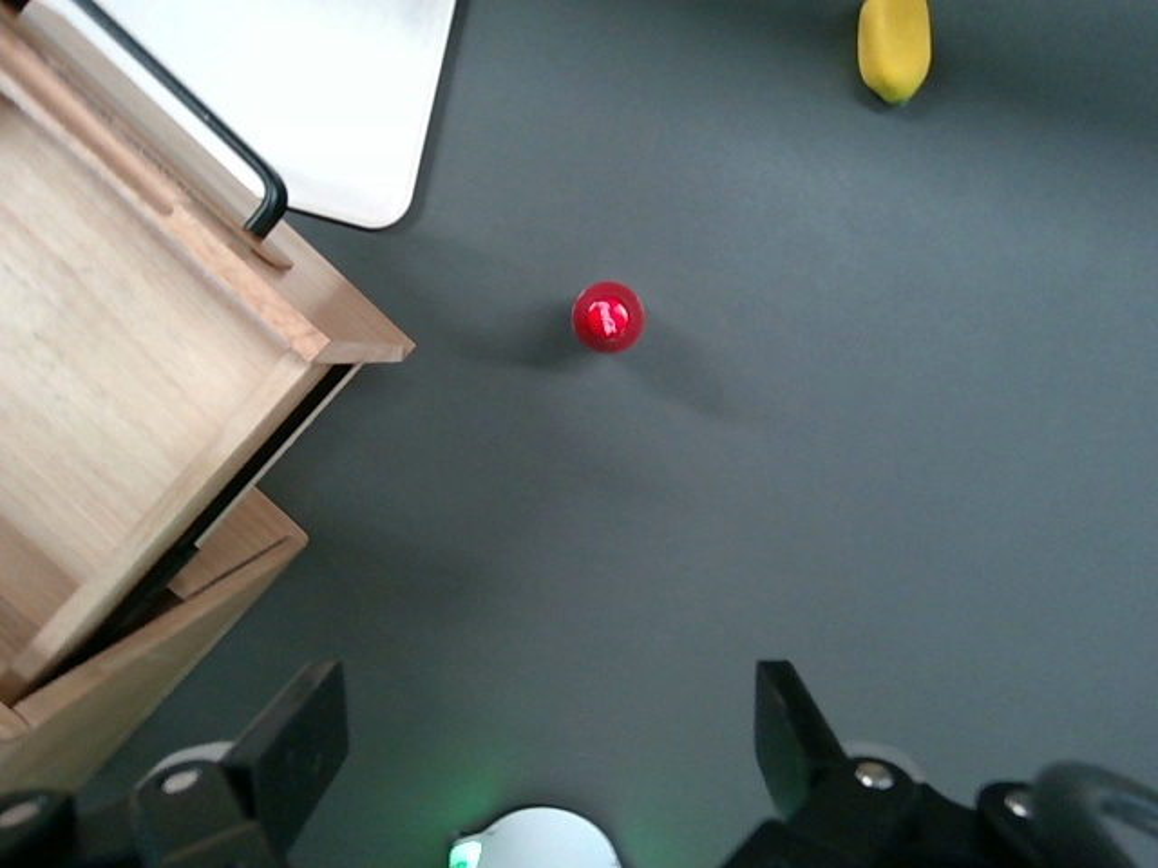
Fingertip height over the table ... 19.0 inches
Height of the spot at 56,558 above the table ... 9.2 inches
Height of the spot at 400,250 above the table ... 0.0 inches
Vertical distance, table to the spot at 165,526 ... 11.0 inches
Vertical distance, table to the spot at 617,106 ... 0.0 inches
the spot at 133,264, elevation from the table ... 8.4 inches
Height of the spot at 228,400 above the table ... 8.5 inches
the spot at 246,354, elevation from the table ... 8.4 inches
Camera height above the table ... 24.7 inches
